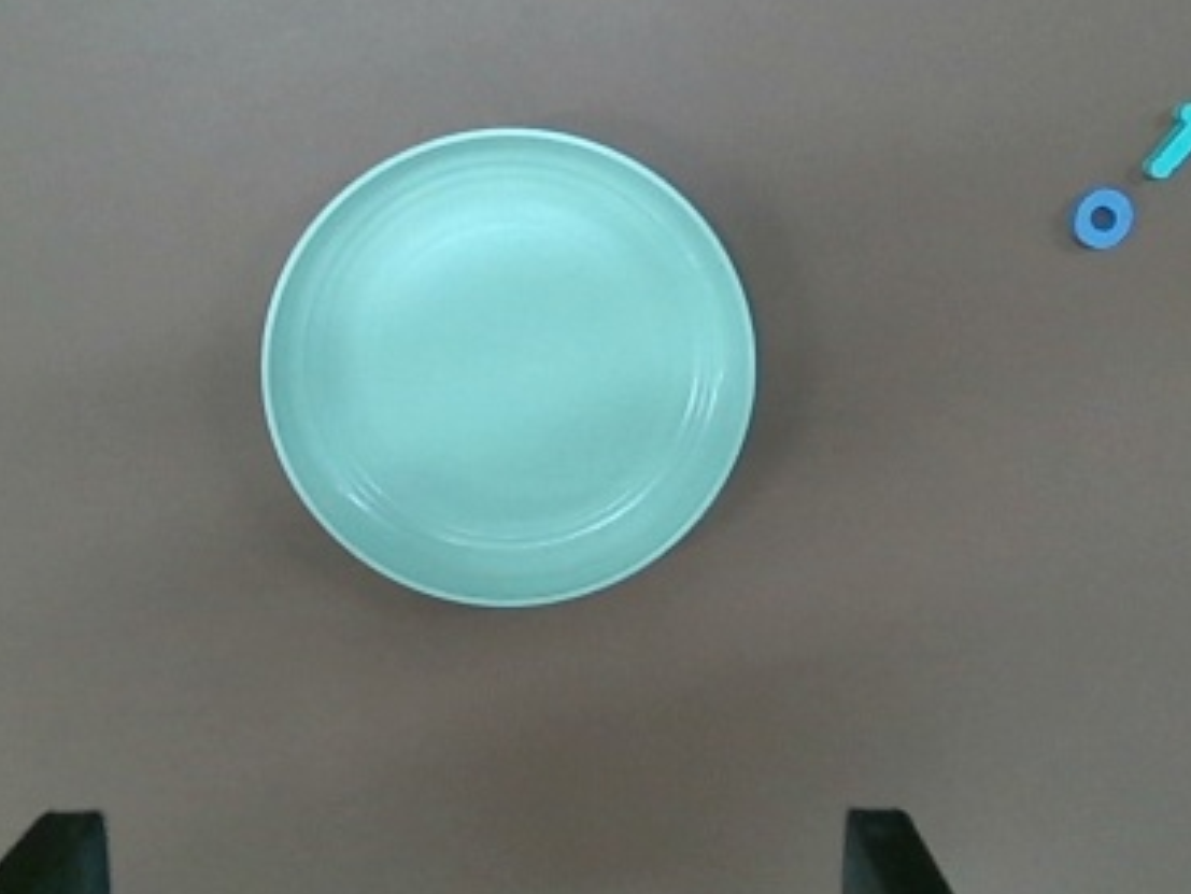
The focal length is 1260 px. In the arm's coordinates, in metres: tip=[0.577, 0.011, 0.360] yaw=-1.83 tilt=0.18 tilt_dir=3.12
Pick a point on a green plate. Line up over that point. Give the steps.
Green plate: at (508, 343)
Spot straight below the gripper: (493, 286)
Error right in the image: about 0.005 m
Error up in the image: about -0.024 m
Image right, in the arm's axes = (cos(yaw), sin(yaw)) = (cos(-1.83), sin(-1.83)) = (-0.256, -0.967)
Image up, in the arm's axes = (-sin(yaw), cos(yaw)) = (0.967, -0.256)
Move = error right * image right + error up * image up = 0.005 * (-0.256, -0.967) + (-0.024) * (0.967, -0.256) = (-0.024, 0.001) m
New position = tip + move = (0.577, 0.011) + (-0.024, 0.001) = (0.553, 0.012) m
Length of the move = sqrt((-0.024)^2 + 0.001^2) = 0.024 m
Lined up before moving (within 0.02 m)? 0.024 >= 0.02, so no
